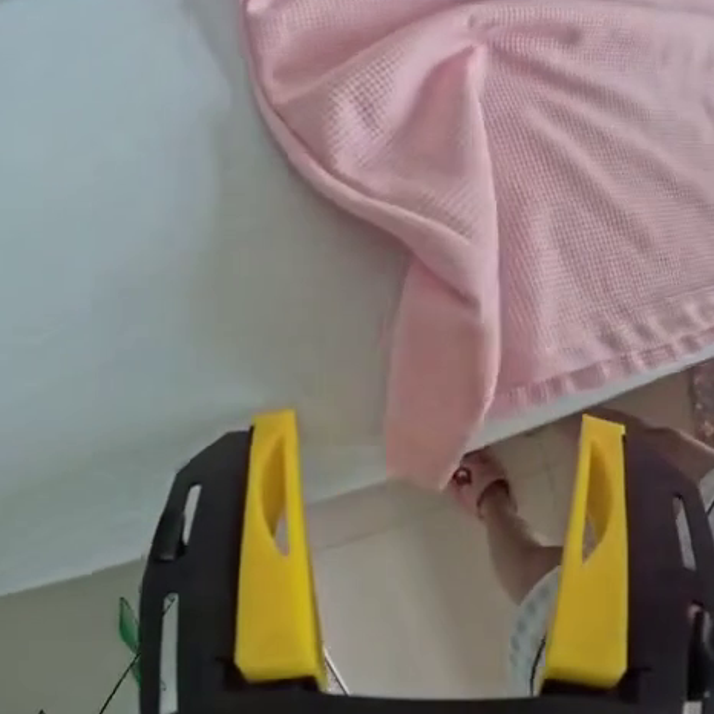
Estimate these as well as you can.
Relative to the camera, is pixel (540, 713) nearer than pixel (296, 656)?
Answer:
yes
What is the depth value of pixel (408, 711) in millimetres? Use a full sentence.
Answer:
The estimated depth of pixel (408, 711) from the camera is 44mm.
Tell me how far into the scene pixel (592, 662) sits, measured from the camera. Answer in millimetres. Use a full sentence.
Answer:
The range from the camera to pixel (592, 662) is 50mm.
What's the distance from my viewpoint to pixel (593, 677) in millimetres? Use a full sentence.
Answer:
Along the camera's viewing axis, pixel (593, 677) is 48mm out.
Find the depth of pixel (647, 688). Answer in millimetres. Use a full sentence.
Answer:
From the look of it, pixel (647, 688) is 44mm from the camera.
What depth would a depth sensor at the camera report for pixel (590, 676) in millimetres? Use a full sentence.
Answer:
The distance between the lens and pixel (590, 676) is 49mm.
